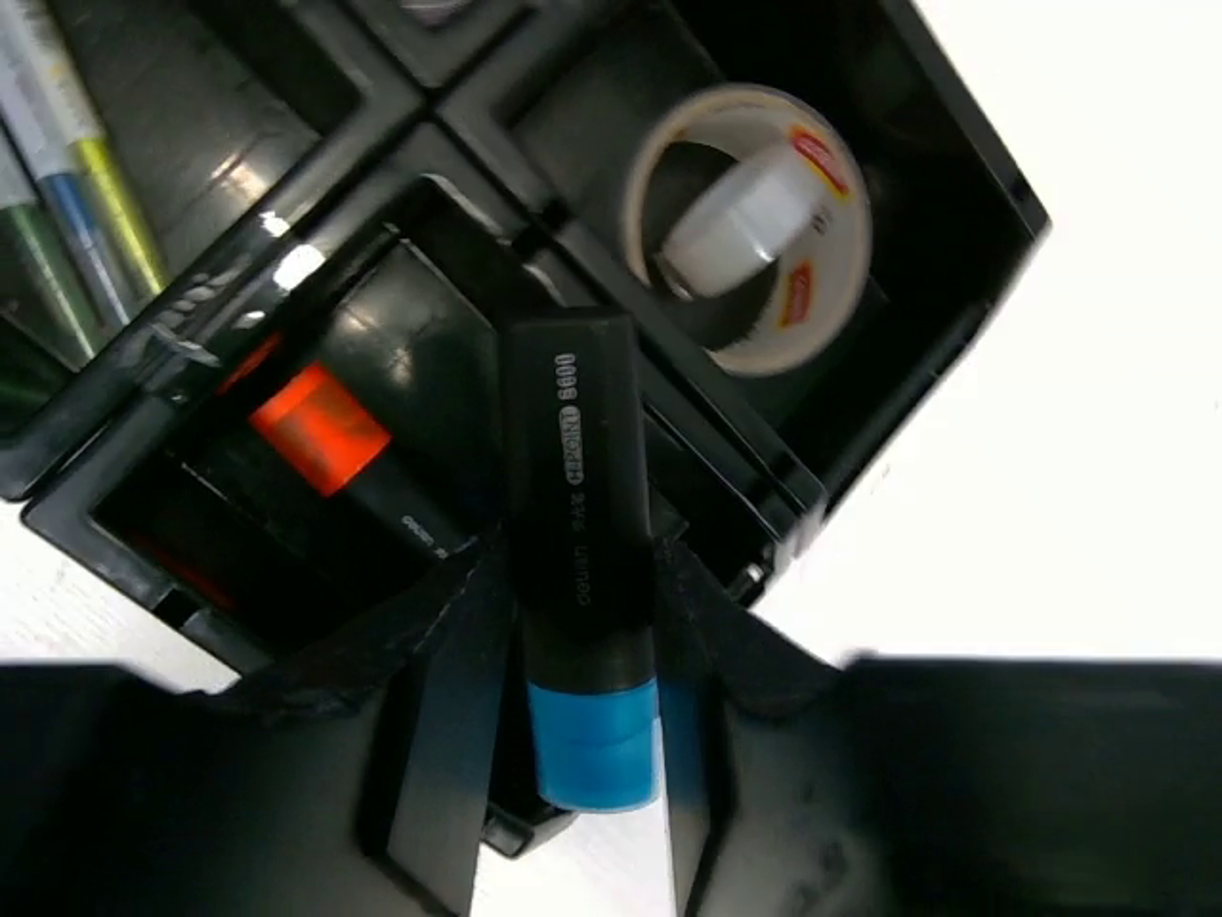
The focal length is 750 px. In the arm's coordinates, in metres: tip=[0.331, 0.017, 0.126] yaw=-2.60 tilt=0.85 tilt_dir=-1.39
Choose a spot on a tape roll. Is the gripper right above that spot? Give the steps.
Tape roll: pixel (739, 123)
Spot straight below the gripper: (580, 549)
Gap right in the picture ≈ 0.079 m
Gap up in the picture ≈ 0.115 m
Picture right, in the arm's axes = (cos(yaw), sin(yaw)) = (cos(-2.60), sin(-2.60)) = (-0.857, -0.516)
Picture up, in the arm's axes = (-sin(yaw), cos(yaw)) = (0.516, -0.857)
Move = gap right * picture right + gap up * picture up = 0.079 * (-0.857, -0.516) + 0.115 * (0.516, -0.857) = (-0.008, -0.139) m
New position = tip + move = (0.331, 0.017) + (-0.008, -0.139) = (0.323, -0.122) m
Length of the move = sqrt((-0.008)^2 + (-0.139)^2) = 0.139 m
Lined up (within 0.02 m)? 0.139 >= 0.02, so no
